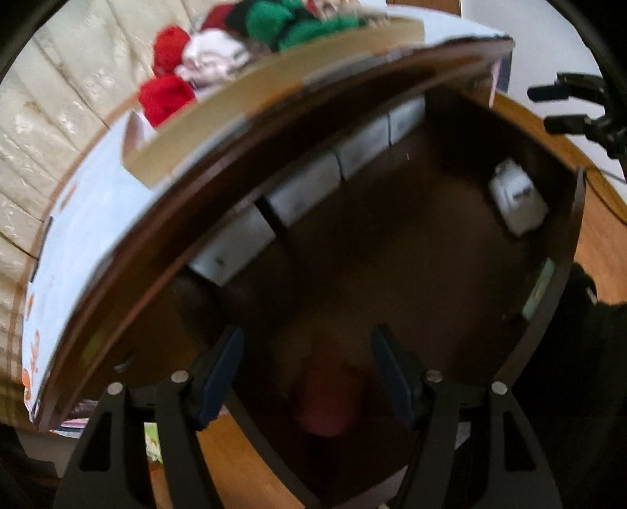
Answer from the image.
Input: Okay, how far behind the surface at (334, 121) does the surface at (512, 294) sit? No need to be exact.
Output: 0.03 meters.
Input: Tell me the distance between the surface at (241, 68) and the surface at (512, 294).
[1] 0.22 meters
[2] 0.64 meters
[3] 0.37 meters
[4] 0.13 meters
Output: 3
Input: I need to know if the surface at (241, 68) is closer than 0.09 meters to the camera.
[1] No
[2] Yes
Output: 1
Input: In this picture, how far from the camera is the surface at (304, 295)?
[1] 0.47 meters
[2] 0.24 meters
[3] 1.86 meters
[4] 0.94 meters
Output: 2
